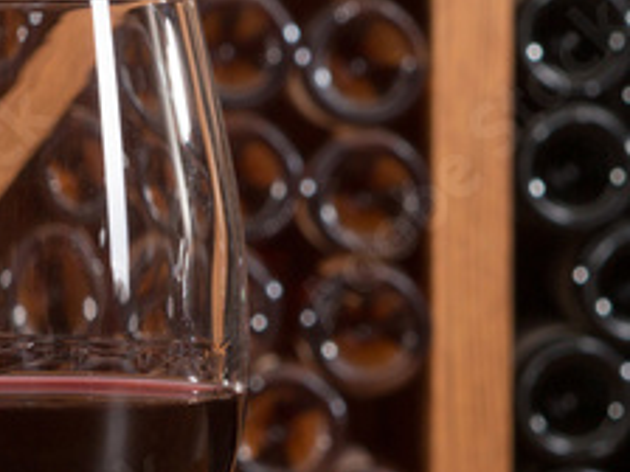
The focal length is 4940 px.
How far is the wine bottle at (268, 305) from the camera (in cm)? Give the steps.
Edge pixels: (251, 251), (253, 360)
True size ≈ 6.3 cm
Apparent size = √((253 - 251)² + (360 - 251)²) = 109 px
Depth = focal length × true size / apparent size = 4940 × 6.3 / 109 = 285.5 cm
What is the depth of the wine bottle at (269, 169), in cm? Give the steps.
Edge pixels: (247, 112), (270, 238)
True size ≈ 7.3 cm
Apparent size = √((270 - 247)² + (238 - 112)²) = 128 px
Depth = focal length × true size / apparent size = 4940 × 7.3 / 128 = 281.7 cm
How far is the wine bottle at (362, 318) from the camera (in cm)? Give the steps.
Edge pixels: (362, 258), (362, 397)
True size ≈ 8.0 cm
Apparent size = 397 - 258 = 139 px
Depth = focal length × true size / apparent size = 4940 × 8.0 / 139 = 284.3 cm
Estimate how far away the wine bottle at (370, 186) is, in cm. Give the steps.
Edge pixels: (297, 203), (429, 203)
True size ≈ 7.6 cm
Apparent size = 429 - 297 = 132 px
Depth = focal length × true size / apparent size = 4940 × 7.6 / 132 = 284.4 cm
